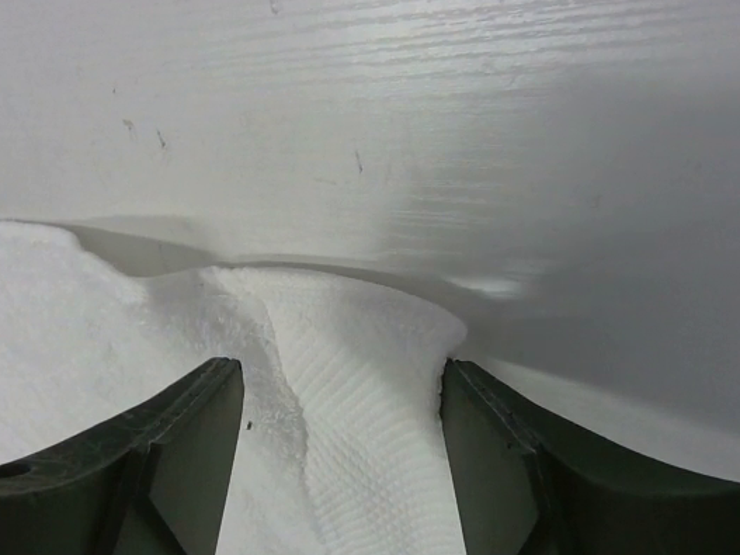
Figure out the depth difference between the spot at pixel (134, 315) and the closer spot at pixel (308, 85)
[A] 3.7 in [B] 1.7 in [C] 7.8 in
[A]
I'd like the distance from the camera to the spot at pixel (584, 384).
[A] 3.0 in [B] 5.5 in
[B]
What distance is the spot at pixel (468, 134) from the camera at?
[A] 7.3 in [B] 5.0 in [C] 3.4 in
[B]
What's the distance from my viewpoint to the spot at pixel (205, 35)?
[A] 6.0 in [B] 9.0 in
[A]
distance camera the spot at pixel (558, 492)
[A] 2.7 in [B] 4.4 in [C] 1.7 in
[A]
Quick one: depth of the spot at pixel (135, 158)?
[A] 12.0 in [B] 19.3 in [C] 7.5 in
[C]
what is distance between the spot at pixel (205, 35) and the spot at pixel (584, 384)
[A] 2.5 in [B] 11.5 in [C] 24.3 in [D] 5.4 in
[D]
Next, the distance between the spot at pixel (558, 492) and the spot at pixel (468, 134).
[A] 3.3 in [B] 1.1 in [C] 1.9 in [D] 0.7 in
[A]
